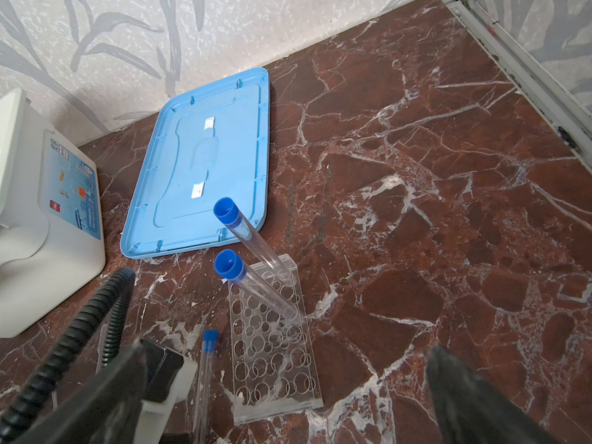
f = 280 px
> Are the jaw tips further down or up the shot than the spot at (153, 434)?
In the shot, the jaw tips appear further up.
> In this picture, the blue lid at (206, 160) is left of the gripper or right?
Left, no doubt.
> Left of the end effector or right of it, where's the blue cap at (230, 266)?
The answer is left.
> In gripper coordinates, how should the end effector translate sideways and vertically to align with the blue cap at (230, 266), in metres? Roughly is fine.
The gripper should go 0.03 m left and 0.03 m down.
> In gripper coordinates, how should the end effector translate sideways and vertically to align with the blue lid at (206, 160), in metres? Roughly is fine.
Move 0.13 m left and 0.07 m down.
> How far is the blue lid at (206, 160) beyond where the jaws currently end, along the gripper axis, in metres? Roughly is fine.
Something like 0.39 m.
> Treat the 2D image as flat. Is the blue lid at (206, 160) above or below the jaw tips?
In the 2D image, the blue lid at (206, 160) is above the jaw tips.
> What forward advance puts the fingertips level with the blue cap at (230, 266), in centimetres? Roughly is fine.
8 cm more.
